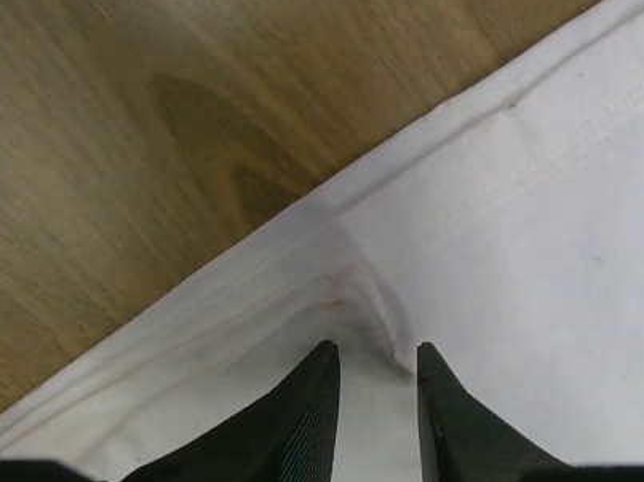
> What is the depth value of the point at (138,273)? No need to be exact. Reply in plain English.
Its depth is about 15 cm.
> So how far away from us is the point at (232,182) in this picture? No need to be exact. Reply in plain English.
It's 14 cm away.
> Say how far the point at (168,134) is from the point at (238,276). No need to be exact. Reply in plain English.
approx 3 cm
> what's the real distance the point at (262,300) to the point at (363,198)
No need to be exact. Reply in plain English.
About 3 cm, straight-line.
